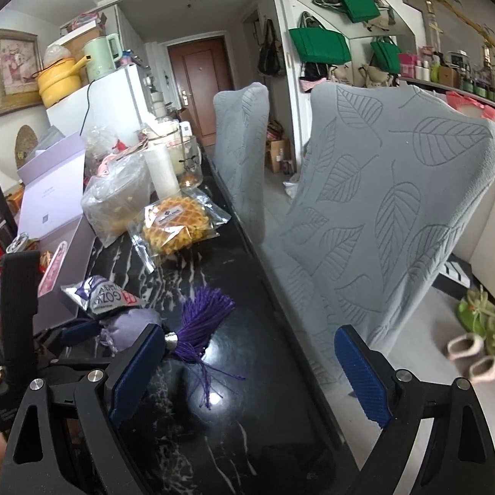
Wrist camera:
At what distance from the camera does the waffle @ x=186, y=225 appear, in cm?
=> It's roughly 29.1 cm from the lens.
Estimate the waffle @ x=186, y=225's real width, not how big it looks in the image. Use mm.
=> 91 mm, roughly.
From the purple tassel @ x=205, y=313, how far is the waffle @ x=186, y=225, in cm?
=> Roughly 12.0 cm.
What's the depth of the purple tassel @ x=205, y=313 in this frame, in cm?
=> Its depth is about 23.1 cm.
